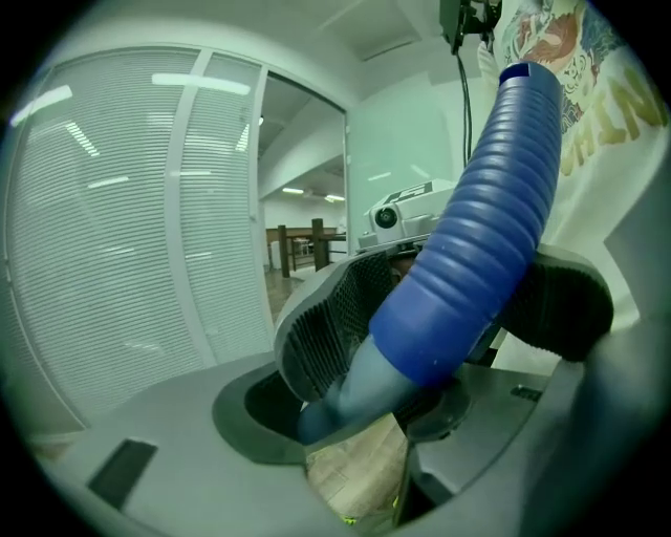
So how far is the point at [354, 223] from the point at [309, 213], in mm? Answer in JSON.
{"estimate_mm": 3245}

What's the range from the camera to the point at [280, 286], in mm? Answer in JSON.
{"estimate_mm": 3548}

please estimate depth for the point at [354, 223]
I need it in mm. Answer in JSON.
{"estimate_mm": 1645}

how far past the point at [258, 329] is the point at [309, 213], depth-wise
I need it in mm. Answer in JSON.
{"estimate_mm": 3432}

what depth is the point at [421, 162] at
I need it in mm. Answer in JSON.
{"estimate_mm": 1045}

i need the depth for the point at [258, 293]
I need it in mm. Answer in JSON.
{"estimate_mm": 1042}

